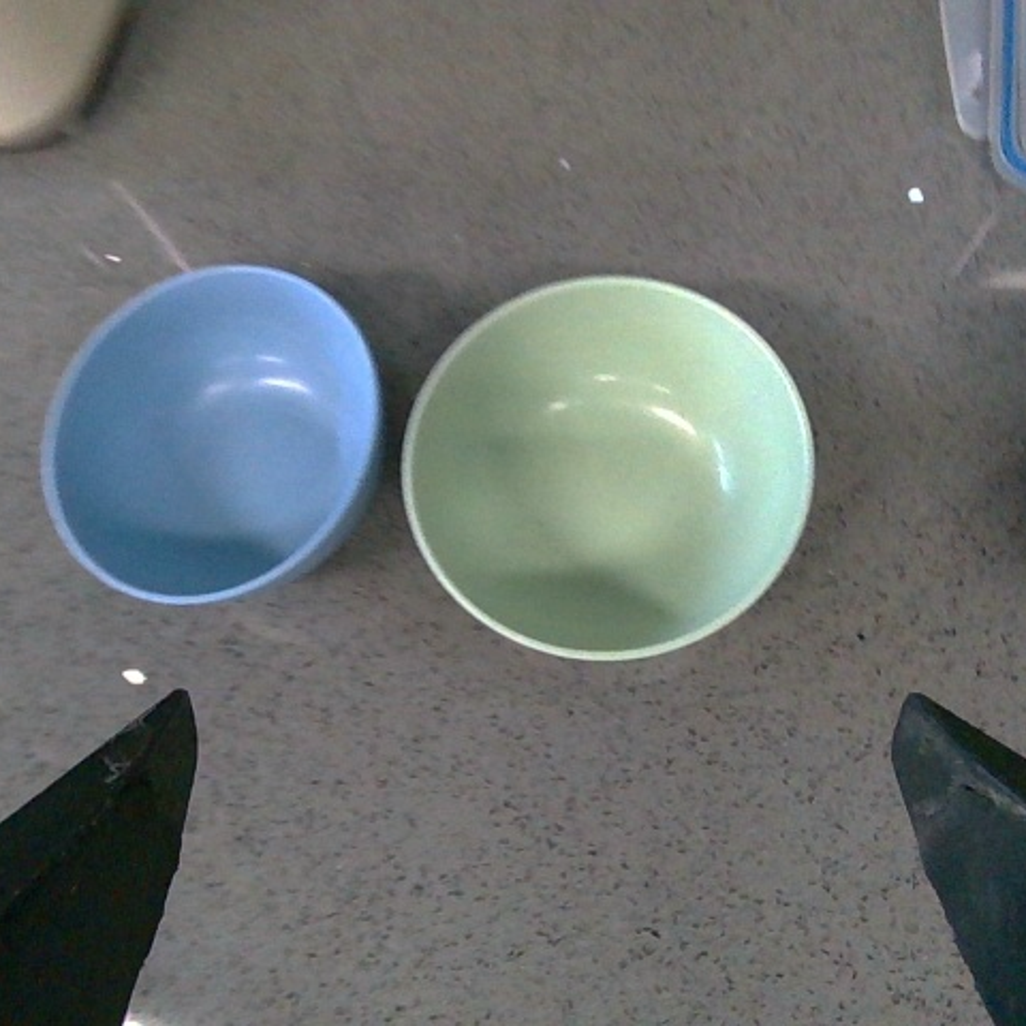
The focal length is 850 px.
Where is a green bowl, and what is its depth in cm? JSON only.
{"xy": [608, 464], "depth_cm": 32.8}
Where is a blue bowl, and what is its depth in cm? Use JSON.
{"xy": [210, 430], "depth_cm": 36.0}
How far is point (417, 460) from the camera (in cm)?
29.1
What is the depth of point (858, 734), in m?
0.294
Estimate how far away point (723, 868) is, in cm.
29.3
